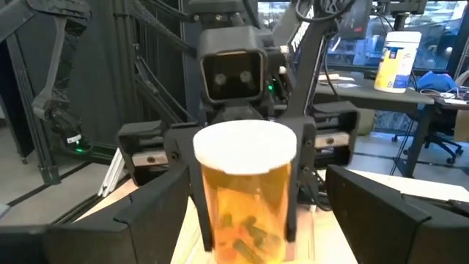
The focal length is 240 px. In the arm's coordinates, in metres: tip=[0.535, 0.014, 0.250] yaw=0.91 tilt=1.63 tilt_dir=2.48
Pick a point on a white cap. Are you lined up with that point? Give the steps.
White cap: pixel (242, 147)
Where the gripper would land if lowered vertically: (262, 172)
Offset right in the image ≈ -0.010 m
Offset up in the image ≈ -0.004 m
Image right, in the arm's axes = (cos(yaw), sin(yaw)) = (cos(0.91), sin(0.91)) = (0.614, 0.790)
Image up, in the arm's axes = (-sin(yaw), cos(yaw)) = (-0.790, 0.614)
Move = offset right · image right + offset up · image up = -0.010 · (0.614, 0.790) + (-0.004) · (-0.790, 0.614) = (-0.003, -0.010) m
Target = tip + move = (0.535, 0.014) + (-0.003, -0.010) = (0.532, 0.004) m
Distance to move = √((-0.003)² + (-0.010)²) = 0.010 m
Lined up (within 0.02 m)? 0.010 < 0.02, so yes
